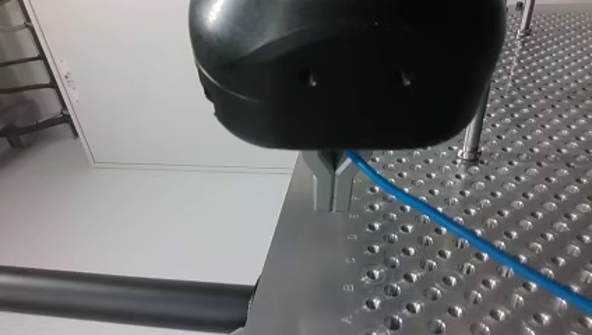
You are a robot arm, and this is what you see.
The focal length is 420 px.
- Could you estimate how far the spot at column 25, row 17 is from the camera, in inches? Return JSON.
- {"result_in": 60.6}
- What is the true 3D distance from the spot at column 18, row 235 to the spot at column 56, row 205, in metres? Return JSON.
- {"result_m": 0.153}
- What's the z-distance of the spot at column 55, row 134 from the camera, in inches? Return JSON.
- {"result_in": 73.3}
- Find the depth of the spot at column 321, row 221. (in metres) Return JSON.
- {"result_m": 0.274}
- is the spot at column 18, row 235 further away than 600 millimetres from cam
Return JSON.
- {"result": true}
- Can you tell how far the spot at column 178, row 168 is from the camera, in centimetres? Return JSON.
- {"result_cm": 159.2}
